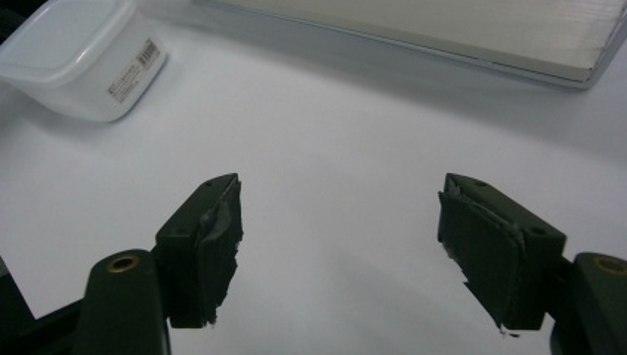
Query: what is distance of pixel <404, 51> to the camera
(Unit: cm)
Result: It's 24 centimeters away.
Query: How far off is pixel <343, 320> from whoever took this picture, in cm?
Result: That's 16 centimeters.
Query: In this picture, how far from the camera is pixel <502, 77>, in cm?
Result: Roughly 21 centimeters.
